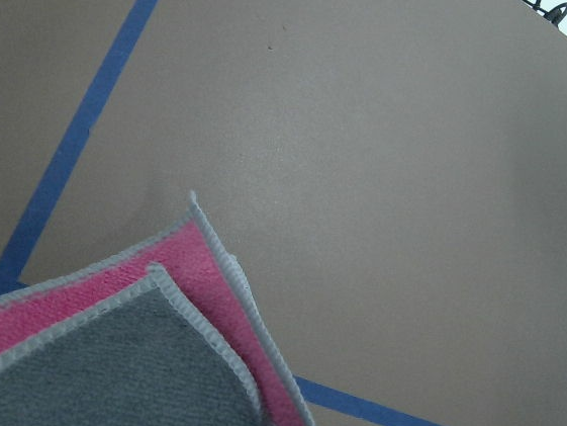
Please report the distance between the lens and the towel at (112, 371). In centimetres, please. Answer in JSON.
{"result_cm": 18.5}
How distant is the towel at (112, 371) from the spot at (157, 360)? In centimetres, please. Answer in JSON.
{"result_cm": 1.7}
I'd like the distance from the camera to the spot at (105, 242). In centimetres, please. Answer in JSON.
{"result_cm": 21.8}
distance camera the spot at (496, 21)
In centimetres, please. Answer in JSON.
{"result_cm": 41.6}
Nearer to camera: the spot at (157, 360), or the spot at (314, 238)? Answer in JSON.
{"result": "spot at (157, 360)"}
What distance separates the spot at (162, 158) from the spot at (496, 21)? In centimetres, please. Answer in JSON.
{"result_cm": 33.6}
the depth at the spot at (545, 265)? In centimetres, please. Answer in JSON.
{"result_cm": 35.2}
Find the depth of the spot at (422, 58). In centimetres, please. Answer in JSON.
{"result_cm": 35.7}
